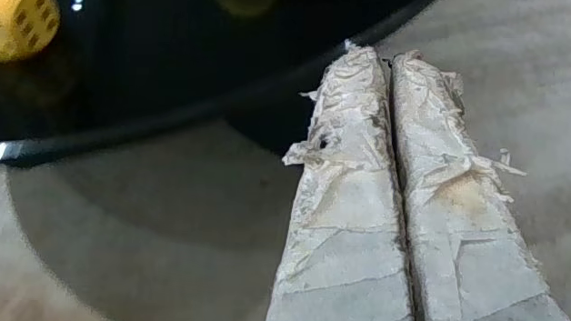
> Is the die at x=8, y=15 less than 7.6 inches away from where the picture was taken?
no
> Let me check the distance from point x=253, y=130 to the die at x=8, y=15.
Roughly 20.3 inches.
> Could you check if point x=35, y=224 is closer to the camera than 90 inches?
yes
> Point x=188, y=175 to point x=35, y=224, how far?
Roughly 9.2 inches in a straight line.
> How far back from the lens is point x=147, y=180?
Somewhere near 37.2 inches.
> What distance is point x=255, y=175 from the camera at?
Somewhere near 36.3 inches.
